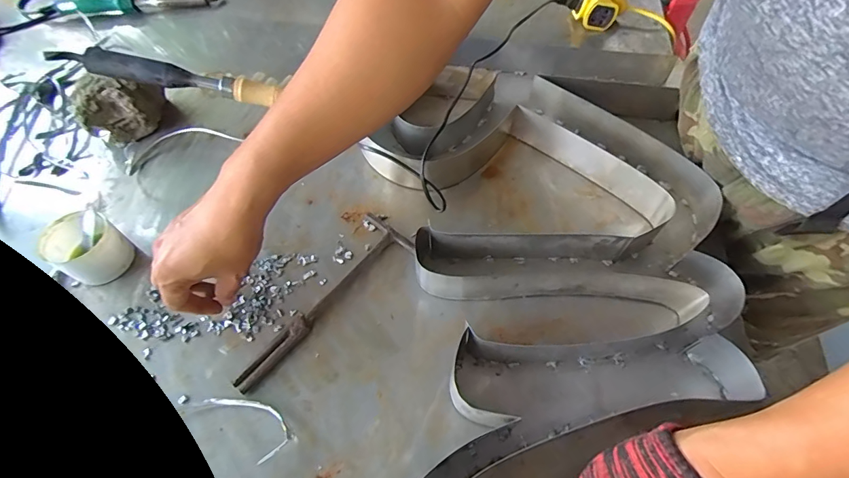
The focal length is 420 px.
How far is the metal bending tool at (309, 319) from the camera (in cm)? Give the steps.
Edges: (233, 385), (404, 235)
Real span across the line of sight: about 23.9 cm
Apparent span = sqrt((404 - 233)^2 + (385 - 235)^2) = 227 px
Distance from the camera = focal length * real span / apparent span = 420 * 23.9 / 227 = 44.2 cm
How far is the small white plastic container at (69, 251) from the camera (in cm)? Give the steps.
Edges: (52, 223), (123, 274)
Real span across the line of sight: about 9.6 cm
Apparent span = sqrt((123 - 52)^2 + (274 - 223)^2) = 87 px
Distance from the camera = focal length * real span / apparent span = 420 * 9.6 / 87 = 46.3 cm
